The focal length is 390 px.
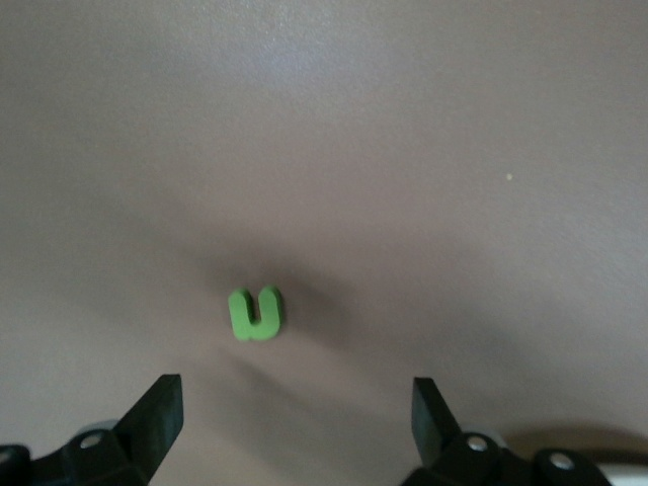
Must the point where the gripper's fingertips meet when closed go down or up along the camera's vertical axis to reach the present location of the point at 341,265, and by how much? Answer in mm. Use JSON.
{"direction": "up", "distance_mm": 50}

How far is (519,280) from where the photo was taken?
181 mm

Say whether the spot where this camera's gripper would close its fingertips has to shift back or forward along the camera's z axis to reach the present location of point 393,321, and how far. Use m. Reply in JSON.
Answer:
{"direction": "forward", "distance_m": 0.025}

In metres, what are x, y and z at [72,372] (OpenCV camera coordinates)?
(-0.134, 0.067, 0.205)

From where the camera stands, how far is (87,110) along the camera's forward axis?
176mm

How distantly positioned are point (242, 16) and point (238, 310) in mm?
130

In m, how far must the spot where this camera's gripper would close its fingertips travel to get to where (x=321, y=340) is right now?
0.033

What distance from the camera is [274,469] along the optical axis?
21.0cm

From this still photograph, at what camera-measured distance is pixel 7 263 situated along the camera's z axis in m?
0.194

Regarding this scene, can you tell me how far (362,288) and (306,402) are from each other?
0.068 metres

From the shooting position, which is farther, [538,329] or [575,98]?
[538,329]

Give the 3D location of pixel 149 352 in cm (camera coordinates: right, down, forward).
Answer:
(-9.1, 5.6, 20.0)

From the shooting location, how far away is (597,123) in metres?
0.165

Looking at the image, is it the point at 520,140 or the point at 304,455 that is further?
the point at 304,455

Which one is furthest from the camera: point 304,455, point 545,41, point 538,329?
point 304,455

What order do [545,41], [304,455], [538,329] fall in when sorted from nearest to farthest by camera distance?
[545,41], [538,329], [304,455]

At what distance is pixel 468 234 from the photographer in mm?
178

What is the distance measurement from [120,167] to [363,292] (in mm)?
128

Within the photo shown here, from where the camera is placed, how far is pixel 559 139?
0.167 meters

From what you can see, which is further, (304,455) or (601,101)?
(304,455)

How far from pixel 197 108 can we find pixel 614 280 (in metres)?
0.204

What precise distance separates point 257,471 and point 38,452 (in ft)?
0.406

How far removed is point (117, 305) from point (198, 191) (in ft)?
0.239

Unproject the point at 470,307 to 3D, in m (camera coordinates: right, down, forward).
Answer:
(0.068, 0.030, 0.185)

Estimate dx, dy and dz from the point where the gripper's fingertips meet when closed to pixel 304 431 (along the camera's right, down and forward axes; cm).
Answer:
(-0.1, 3.8, 4.0)

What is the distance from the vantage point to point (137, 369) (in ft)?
0.664

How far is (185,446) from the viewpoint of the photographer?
8.29 inches
